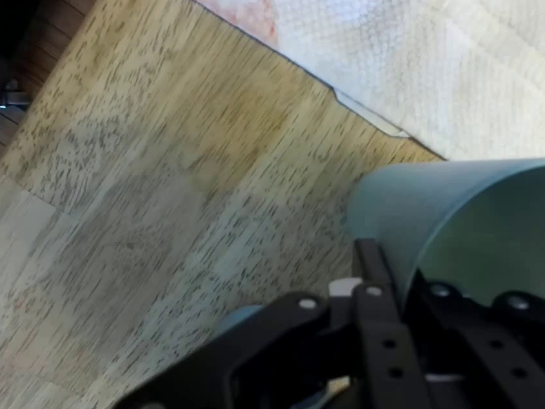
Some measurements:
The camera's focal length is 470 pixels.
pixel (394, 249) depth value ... 6.0 inches
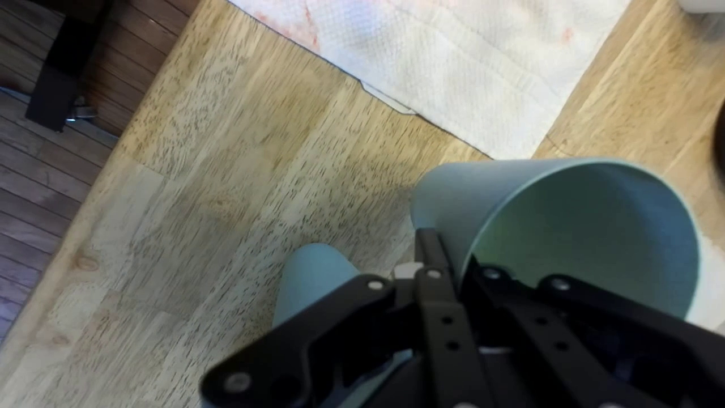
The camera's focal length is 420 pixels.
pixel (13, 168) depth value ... 42.4 inches
